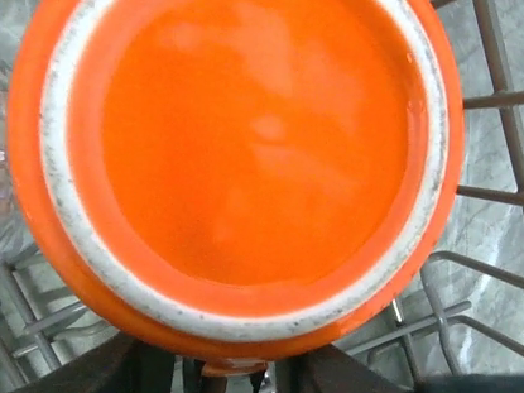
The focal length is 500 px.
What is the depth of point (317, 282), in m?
0.09
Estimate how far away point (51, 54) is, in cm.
7.3
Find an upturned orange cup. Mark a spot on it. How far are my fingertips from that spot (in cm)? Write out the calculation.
Where the fingertips would meet: at (233, 307), depth ~ 14.9 cm
Upturned orange cup: at (235, 129), depth ~ 8.3 cm
Ahead = object depth - fingertip depth = 8.3 - 14.9 = -6.6 cm
Right of the fingertips ~ 0.2 cm
Down from the fingertips ~ -3.7 cm
Straight-line distance = sqrt(ahead**2 + right**2 + down**2) = sqrt((-6.6)**2 + 0.2**2 + (-3.7)**2) = 7.6 cm
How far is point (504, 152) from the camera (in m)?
0.20
